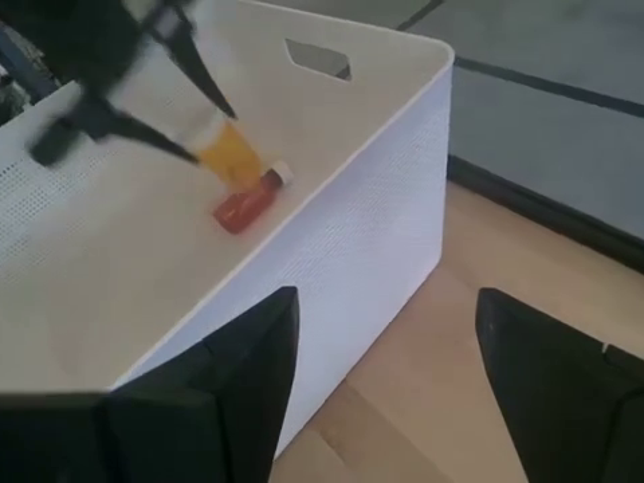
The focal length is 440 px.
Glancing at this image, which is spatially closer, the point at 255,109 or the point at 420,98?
the point at 420,98

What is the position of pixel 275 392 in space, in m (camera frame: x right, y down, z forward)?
(-0.009, 0.031, 0.090)

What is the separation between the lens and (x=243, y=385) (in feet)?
0.231

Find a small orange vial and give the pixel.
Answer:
(235, 148)

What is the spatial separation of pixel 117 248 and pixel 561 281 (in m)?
0.453

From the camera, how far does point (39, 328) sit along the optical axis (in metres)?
0.462

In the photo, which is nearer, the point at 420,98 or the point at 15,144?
the point at 420,98

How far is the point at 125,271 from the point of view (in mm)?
498

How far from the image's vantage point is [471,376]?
356 mm

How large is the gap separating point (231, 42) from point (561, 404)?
1.566 feet

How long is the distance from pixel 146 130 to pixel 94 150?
0.116m

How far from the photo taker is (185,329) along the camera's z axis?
0.202 m

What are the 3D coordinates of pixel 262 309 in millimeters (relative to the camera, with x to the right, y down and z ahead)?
(-13, 14, 93)

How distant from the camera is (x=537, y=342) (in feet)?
0.247

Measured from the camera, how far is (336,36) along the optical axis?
33.9 centimetres

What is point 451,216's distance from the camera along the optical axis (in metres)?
0.465

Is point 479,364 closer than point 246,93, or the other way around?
point 479,364

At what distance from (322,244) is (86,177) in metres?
0.299
